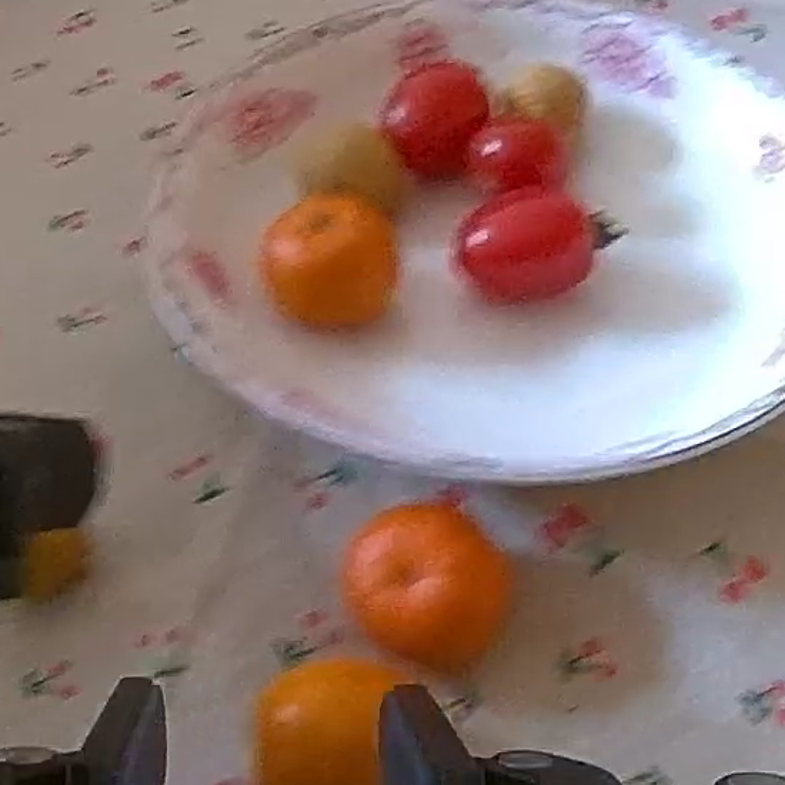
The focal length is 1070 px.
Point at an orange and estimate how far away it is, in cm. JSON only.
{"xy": [427, 580], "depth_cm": 20.6}
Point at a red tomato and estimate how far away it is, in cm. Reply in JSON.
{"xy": [436, 110], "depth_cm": 28.1}
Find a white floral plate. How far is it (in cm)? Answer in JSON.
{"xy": [728, 297], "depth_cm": 25.4}
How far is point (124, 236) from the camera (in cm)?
30.9
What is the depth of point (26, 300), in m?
0.297
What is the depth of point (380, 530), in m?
0.217
